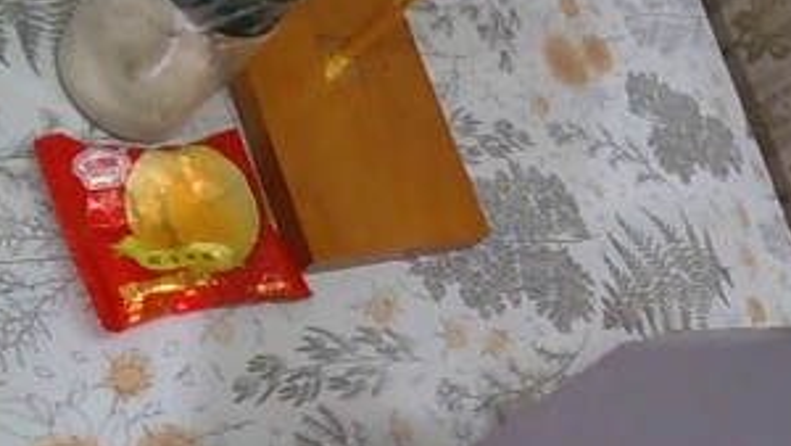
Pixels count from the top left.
Should the operator aim the camera further left or right to frame the red packet at <167, 230> in the middle? -> Left.
Someone meant to say 'the left one' of the wooden block at <367, 183> and the red packet at <167, 230>, as the camera sees them, but said 'the right one' by mistake. Which did they intend, the wooden block at <367, 183> or the red packet at <167, 230>? -> The red packet.
